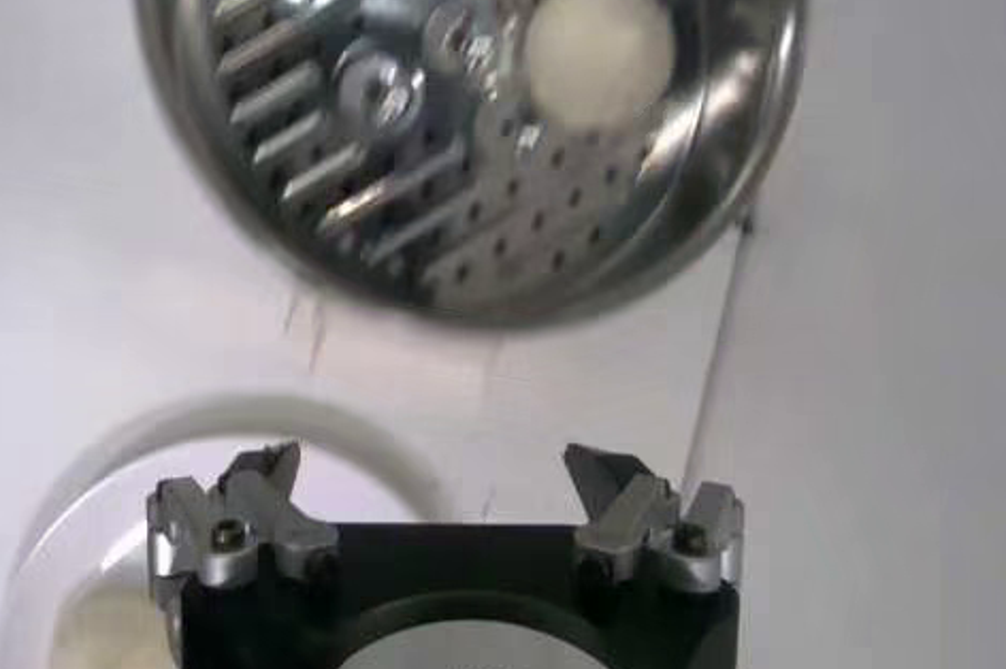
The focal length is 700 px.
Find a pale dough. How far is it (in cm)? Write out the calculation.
Position in the image: (599, 33)
Edges: (525, 54), (674, 54)
Span in the image = 674 − 525 = 149 px
True span ≈ 7.1 cm
Distance from the camera = focal length × true span / span in the image = 700 × 7.1 / 149 = 33.4 cm
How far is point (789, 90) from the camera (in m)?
0.307
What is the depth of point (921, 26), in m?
0.571
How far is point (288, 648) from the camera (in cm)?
12.9
